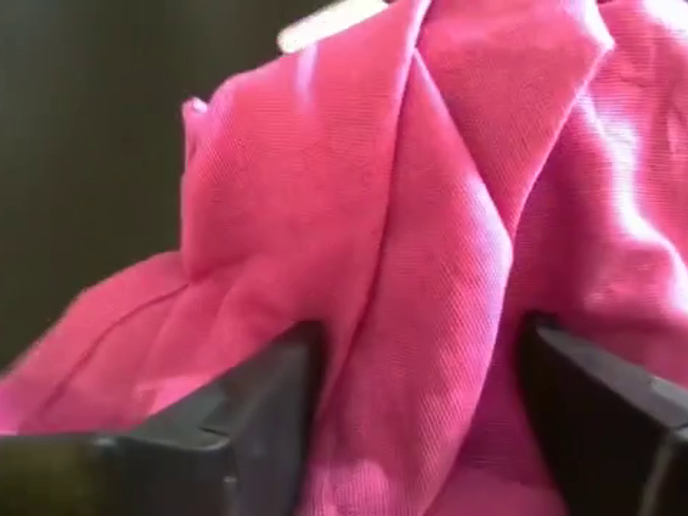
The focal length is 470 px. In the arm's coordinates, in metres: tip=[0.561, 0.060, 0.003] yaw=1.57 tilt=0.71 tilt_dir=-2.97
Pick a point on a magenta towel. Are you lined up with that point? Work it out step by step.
Magenta towel: pixel (413, 402)
Where the gripper would land if lowered straight down: (424, 339)
Offset right in the picture: about -0.001 m
Offset up in the picture: about -0.014 m
Picture right, in the arm's axes = (cos(yaw), sin(yaw)) = (cos(1.57), sin(1.57)) = (0.001, 1.000)
Picture up, in the arm's axes = (-sin(yaw), cos(yaw)) = (-1.000, 0.001)
Move = offset right * picture right + offset up * picture up = -0.001 * (0.001, 1.000) + (-0.014) * (-1.000, 0.001) = (0.014, -0.001) m
New position = tip + move = (0.561, 0.060) + (0.014, -0.001) = (0.575, 0.059) m
Distance to move = sqrt(0.014^2 + (-0.001)^2) = 0.014 m
Lined up (within 0.02 m)? 0.014 < 0.02, so yes
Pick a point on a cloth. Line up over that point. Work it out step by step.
Cloth: pixel (413, 215)
Where the gripper would land if lowered straight down: (424, 339)
Offset right in the picture: about 0.000 m
Offset up in the picture: about 0.020 m
Picture right, in the arm's axes = (cos(yaw), sin(yaw)) = (cos(1.57), sin(1.57)) = (0.001, 1.000)
Picture up, in the arm's axes = (-sin(yaw), cos(yaw)) = (-1.000, 0.001)
Move = offset right * picture right + offset up * picture up = 0.000 * (0.001, 1.000) + 0.020 * (-1.000, 0.001) = (-0.020, 0.000) m
New position = tip + move = (0.561, 0.060) + (-0.020, 0.000) = (0.541, 0.060) m
Distance to move = sqrt((-0.020)^2 + 0.000^2) = 0.02000 m
Lined up before the move (within 0.02 m)? 0.02000 >= 0.02, so no
